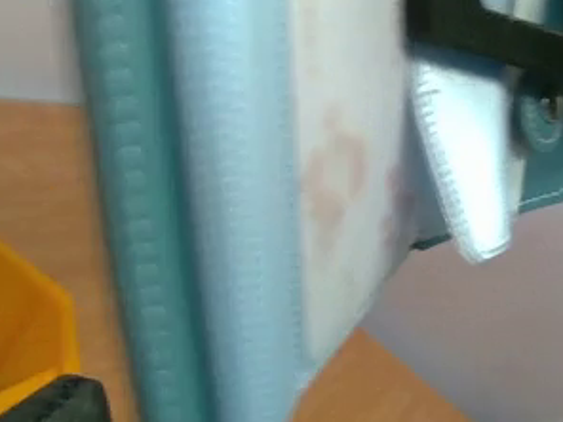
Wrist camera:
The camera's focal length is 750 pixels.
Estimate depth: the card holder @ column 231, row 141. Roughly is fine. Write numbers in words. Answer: Nine centimetres.
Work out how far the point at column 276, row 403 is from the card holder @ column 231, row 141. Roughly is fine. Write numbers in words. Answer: Four centimetres.
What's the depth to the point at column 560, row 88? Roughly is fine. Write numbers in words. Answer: Seventeen centimetres.
